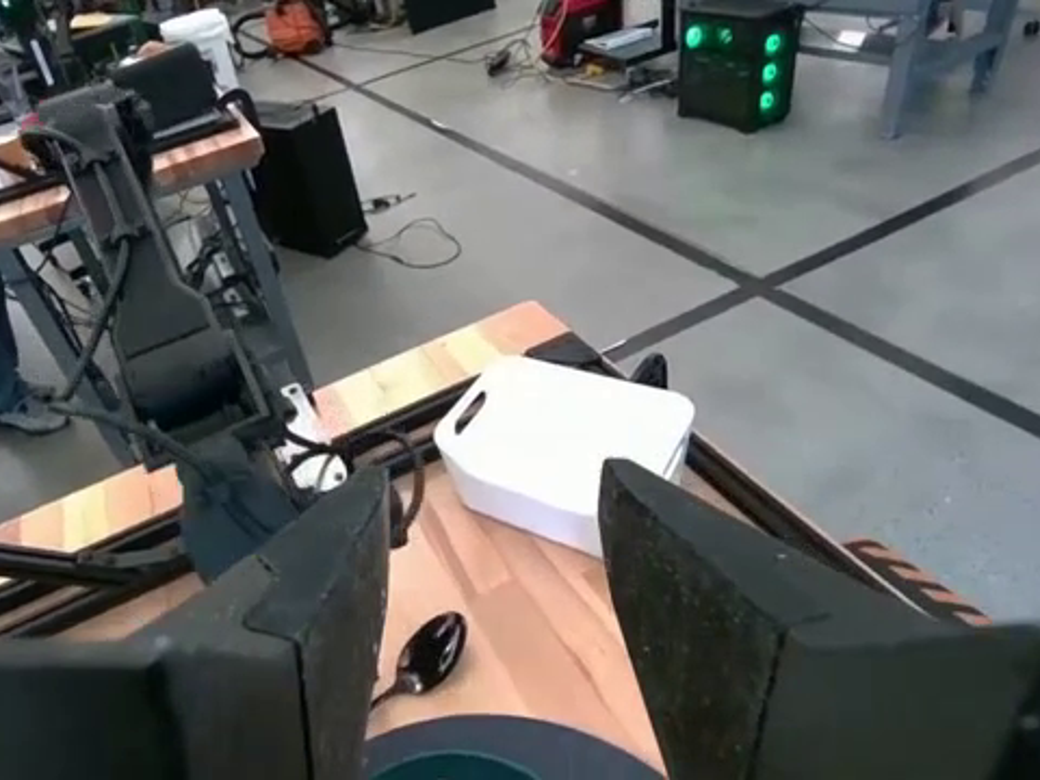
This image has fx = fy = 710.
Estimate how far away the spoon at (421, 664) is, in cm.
53.6
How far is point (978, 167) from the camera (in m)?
2.521
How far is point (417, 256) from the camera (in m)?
2.874
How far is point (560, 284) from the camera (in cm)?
249.4
